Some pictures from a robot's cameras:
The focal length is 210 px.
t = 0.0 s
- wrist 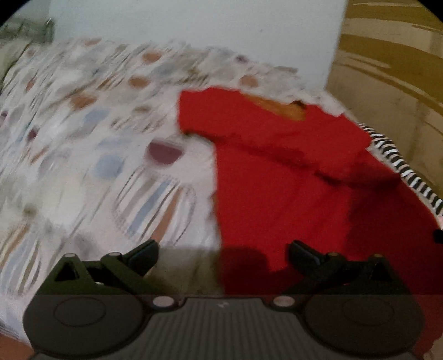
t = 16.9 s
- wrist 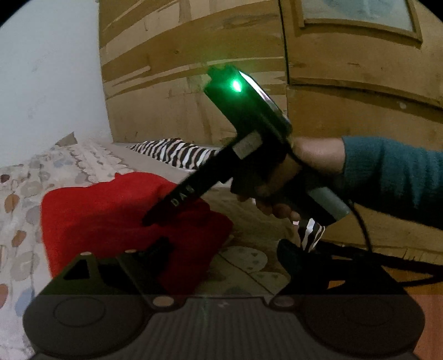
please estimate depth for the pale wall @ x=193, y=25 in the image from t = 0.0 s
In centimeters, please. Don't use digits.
One hundred four centimetres
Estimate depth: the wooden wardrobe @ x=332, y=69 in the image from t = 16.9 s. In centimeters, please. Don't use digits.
Fifty-one centimetres
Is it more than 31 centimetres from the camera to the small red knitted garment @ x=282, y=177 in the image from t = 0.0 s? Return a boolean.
False
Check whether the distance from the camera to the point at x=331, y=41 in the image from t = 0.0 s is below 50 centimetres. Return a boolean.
False
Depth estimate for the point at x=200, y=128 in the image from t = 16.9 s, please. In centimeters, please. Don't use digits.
Ninety-two centimetres
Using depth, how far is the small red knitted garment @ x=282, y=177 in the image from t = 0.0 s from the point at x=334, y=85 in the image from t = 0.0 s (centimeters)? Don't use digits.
One hundred forty-eight centimetres
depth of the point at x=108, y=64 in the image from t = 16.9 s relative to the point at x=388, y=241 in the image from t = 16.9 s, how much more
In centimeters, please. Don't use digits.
Forty-eight centimetres
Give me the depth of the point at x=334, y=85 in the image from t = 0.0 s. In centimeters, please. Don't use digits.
One hundred twenty-two centimetres
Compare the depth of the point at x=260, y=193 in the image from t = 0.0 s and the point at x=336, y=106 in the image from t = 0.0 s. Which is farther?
The point at x=336, y=106 in the image from t = 0.0 s
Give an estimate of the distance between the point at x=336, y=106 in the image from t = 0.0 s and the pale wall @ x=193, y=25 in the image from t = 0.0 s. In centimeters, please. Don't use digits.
One hundred thirteen centimetres
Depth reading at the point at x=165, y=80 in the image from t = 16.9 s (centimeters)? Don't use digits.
Ninety centimetres
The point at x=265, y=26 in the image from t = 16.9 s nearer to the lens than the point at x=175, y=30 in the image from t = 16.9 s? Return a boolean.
True
